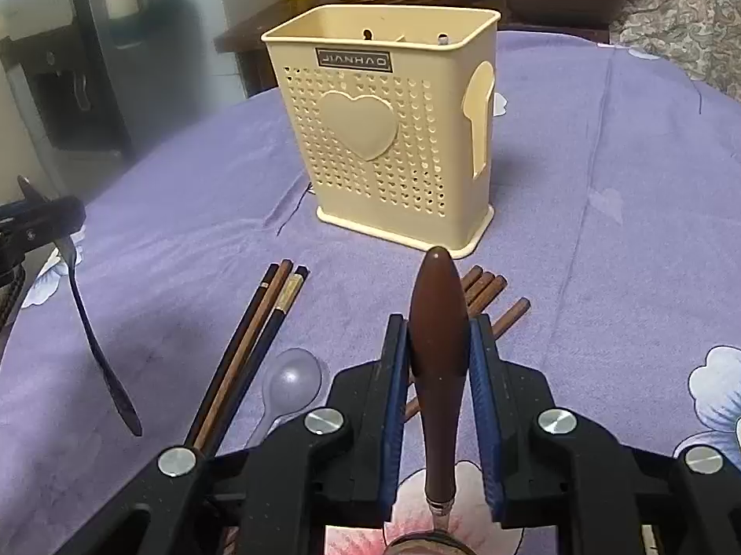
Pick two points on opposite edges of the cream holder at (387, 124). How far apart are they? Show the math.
Real size ≈ 16.6 cm
Edge pixels: (374, 235), (381, 5)
Size in the image = sqrt((381 - 374)^2 + (235 - 5)^2) = 230 px
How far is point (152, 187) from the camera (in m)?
0.439
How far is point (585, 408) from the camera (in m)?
0.233
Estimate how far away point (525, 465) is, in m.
0.068
